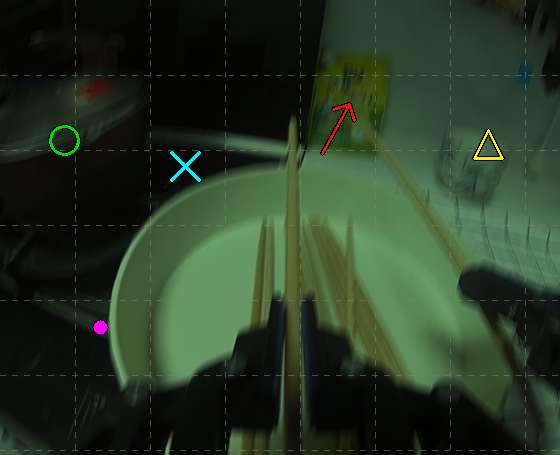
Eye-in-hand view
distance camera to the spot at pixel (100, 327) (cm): 24
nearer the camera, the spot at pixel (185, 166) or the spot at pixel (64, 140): spot at pixel (64, 140)
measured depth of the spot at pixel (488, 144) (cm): 44
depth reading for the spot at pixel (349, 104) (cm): 49
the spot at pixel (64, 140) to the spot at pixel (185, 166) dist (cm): 28
